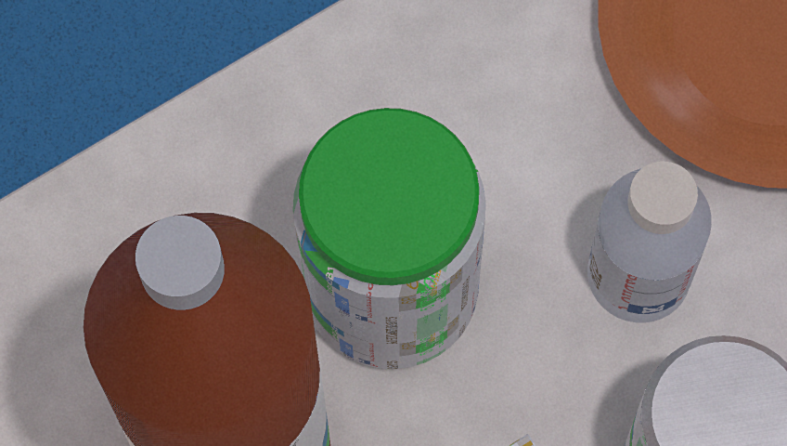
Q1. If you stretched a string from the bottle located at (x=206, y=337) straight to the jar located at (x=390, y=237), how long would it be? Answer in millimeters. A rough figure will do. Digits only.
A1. 172

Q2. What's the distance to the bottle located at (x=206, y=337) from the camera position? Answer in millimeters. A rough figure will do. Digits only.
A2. 822

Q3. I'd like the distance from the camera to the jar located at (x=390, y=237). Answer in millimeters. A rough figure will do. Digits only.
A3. 976

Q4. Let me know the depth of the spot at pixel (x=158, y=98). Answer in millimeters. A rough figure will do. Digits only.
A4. 1947

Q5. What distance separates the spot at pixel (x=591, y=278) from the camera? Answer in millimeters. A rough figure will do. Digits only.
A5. 1104

